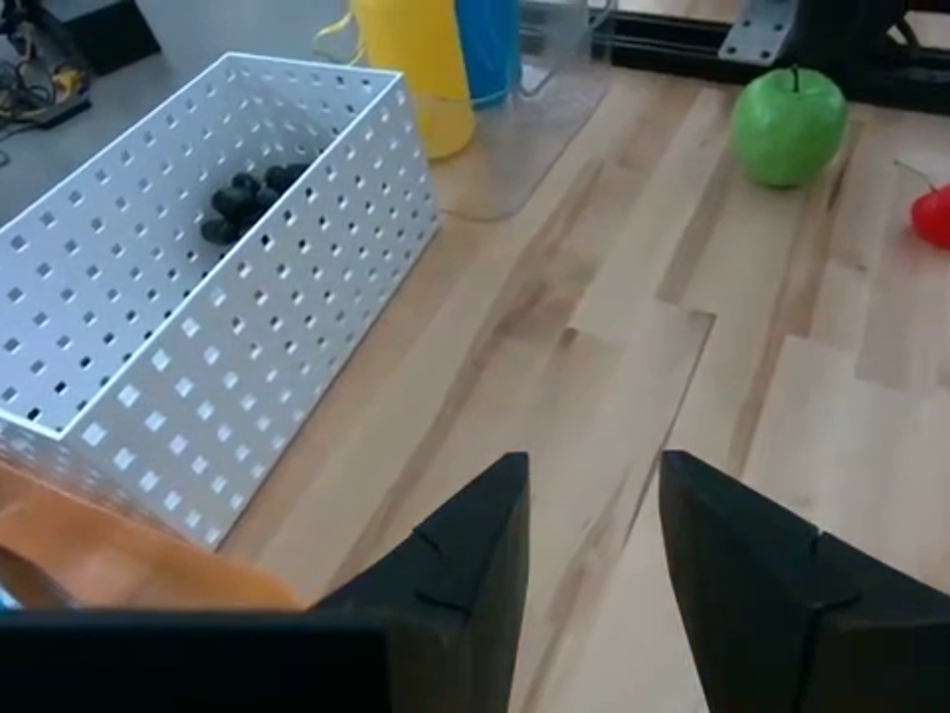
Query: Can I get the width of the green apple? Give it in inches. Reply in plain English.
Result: Around 2.9 in across.
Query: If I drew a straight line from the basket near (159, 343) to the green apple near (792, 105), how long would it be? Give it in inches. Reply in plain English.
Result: It comes to 16.2 in.
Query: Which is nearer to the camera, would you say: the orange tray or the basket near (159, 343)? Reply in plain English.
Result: The basket is closest.
